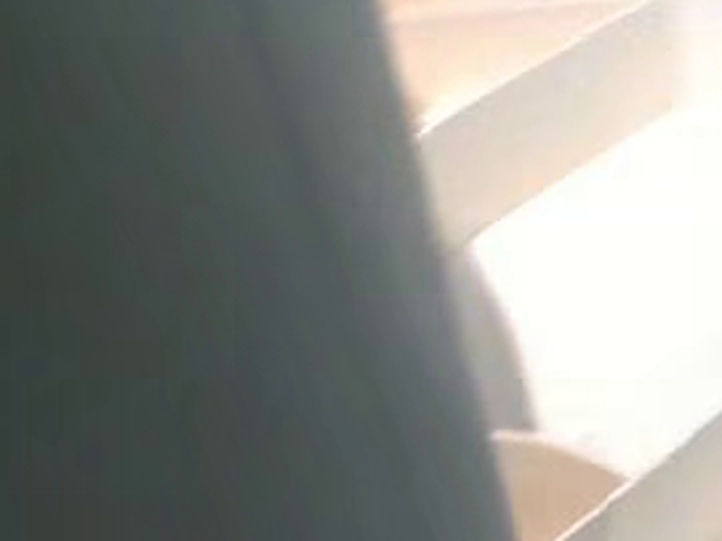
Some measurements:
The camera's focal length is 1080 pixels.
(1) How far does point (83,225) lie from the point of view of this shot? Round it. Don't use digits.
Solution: six centimetres
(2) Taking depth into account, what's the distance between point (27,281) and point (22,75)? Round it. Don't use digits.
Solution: one centimetre
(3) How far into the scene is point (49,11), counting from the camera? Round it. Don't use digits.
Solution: six centimetres
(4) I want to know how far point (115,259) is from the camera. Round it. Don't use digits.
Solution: seven centimetres
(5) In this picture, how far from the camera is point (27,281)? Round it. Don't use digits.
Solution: six centimetres
